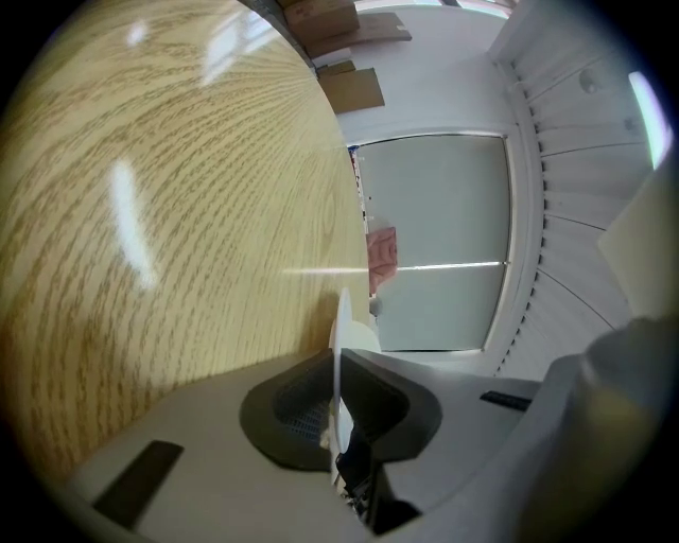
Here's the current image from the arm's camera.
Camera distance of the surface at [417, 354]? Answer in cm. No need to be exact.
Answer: 253 cm
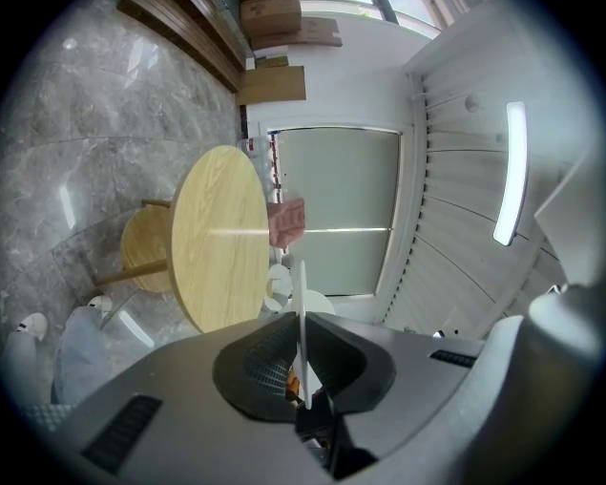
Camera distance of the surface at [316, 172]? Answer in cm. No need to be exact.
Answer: 214 cm
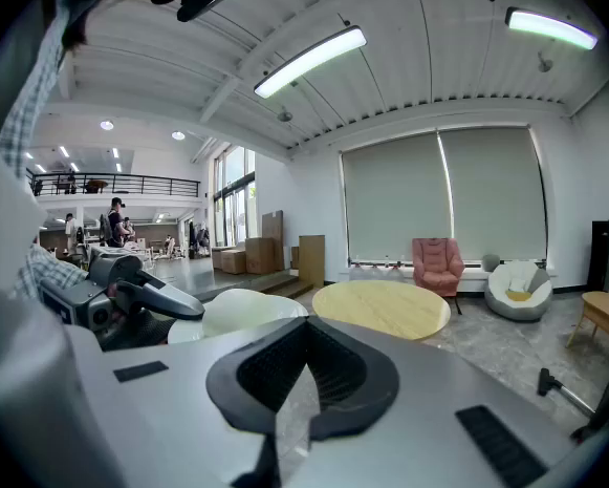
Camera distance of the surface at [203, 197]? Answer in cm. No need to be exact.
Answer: 648 cm
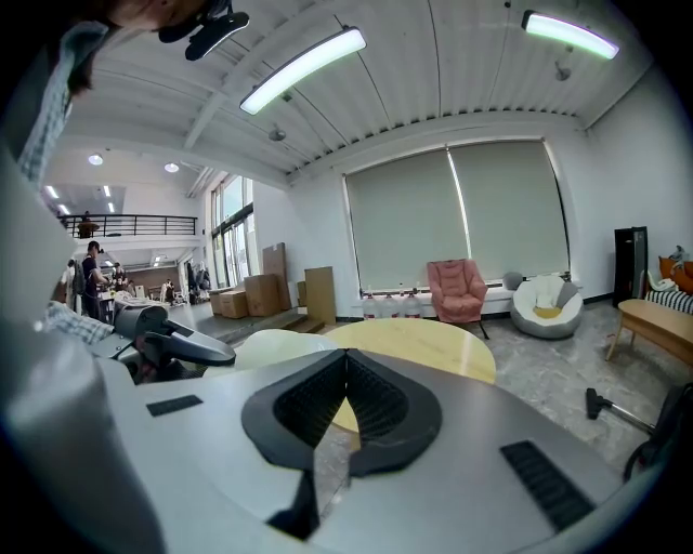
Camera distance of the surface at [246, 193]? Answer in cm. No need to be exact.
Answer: 416 cm
